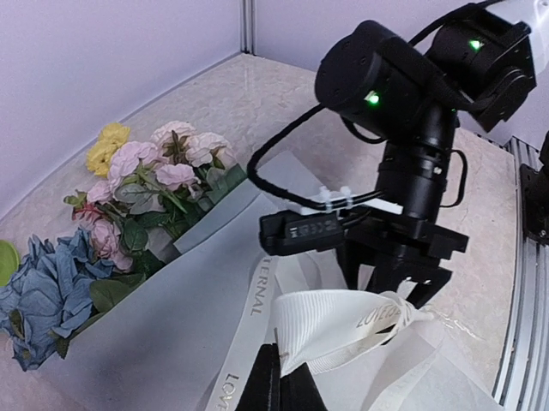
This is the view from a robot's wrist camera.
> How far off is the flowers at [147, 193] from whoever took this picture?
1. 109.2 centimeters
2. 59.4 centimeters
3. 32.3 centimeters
3
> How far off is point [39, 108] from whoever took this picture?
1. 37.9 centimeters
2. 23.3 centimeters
1
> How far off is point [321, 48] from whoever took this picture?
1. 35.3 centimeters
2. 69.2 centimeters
2
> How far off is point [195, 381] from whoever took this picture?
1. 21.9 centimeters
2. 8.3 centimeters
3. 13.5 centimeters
1
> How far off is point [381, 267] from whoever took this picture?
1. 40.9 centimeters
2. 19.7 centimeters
2
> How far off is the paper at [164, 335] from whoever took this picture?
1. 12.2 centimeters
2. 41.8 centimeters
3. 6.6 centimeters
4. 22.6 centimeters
4
